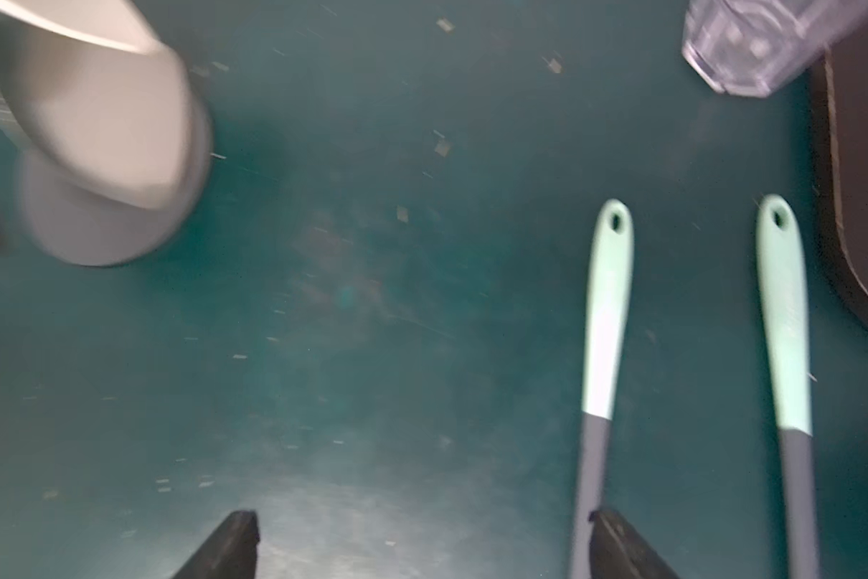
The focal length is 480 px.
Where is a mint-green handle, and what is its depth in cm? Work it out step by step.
Position in the image: (611, 251)
Opposite edges: (596, 415), (617, 200)
Apparent span = √((617 - 596)² + (415 - 200)²) = 216 px
Real span ≈ 11.2 cm
Distance from the camera = focal length × real span / apparent span = 480 × 11.2 / 216 = 24.9 cm
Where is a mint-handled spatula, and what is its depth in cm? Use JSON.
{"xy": [779, 233], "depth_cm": 25.6}
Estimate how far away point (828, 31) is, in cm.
23.3
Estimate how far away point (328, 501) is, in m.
0.269
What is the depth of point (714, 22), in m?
0.266
